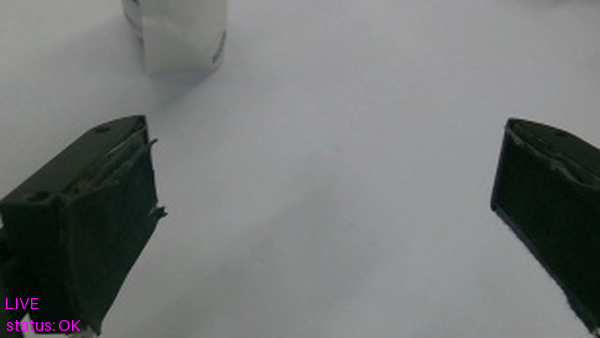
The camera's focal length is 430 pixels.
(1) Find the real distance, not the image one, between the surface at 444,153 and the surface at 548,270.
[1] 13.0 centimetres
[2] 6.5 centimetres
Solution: 1
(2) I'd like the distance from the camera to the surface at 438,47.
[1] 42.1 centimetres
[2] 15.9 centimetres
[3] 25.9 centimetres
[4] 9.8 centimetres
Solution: 3
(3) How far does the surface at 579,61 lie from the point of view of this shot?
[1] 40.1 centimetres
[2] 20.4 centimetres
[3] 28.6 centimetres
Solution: 3
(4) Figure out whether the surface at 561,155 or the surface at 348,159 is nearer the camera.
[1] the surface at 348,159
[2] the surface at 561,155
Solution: 2
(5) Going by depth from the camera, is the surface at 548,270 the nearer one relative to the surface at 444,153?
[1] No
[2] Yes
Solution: 2
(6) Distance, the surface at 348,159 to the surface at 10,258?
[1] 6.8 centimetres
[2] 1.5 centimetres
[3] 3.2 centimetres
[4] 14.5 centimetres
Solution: 4
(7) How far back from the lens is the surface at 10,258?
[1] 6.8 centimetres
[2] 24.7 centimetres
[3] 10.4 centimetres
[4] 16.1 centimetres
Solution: 1
